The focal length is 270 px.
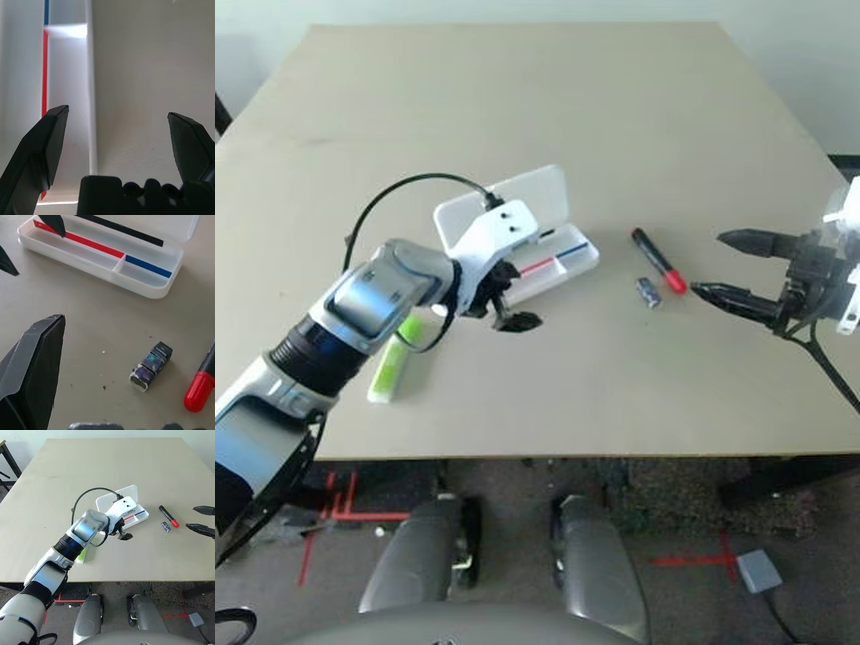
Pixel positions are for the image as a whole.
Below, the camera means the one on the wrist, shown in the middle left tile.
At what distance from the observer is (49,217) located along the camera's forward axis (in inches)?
11.65

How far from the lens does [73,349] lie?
24.9 centimetres

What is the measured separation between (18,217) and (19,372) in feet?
1.120

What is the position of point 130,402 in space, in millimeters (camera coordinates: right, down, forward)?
(19, 65, 221)

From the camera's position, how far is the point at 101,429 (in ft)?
0.202

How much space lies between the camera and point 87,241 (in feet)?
1.075

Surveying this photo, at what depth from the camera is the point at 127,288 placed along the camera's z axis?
0.293 meters

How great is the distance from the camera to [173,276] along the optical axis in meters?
0.293

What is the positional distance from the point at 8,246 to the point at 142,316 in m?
0.188

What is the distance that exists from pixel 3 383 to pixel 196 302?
0.246 meters

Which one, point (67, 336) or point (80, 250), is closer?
point (67, 336)

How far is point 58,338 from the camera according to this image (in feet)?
0.362

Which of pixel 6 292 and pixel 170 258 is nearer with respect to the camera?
pixel 6 292

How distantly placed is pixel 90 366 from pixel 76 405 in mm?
35

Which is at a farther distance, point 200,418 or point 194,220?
point 194,220

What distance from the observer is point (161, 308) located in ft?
0.920

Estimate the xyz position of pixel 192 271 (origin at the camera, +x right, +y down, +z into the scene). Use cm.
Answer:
(10.2, -6.2, 31.6)
